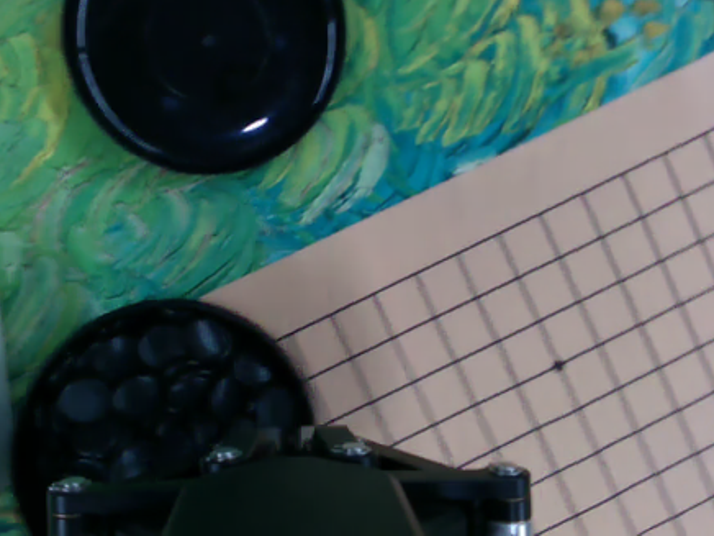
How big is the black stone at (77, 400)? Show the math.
True size: about 2.1 cm
Edges: (58, 400), (108, 400)
Apparent size = 108 - 58 = 50 px
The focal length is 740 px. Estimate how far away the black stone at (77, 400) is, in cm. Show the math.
Distance = focal length * true size / apparent size = 740 * 2.1 / 50 = 31.1 cm
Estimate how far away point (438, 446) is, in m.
0.365
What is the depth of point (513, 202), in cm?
36.5
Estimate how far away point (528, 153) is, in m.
0.365
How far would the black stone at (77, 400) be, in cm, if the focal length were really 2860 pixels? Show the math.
Distance = focal length * true size / apparent size = 2860 * 2.1 / 50 = 120.1 cm
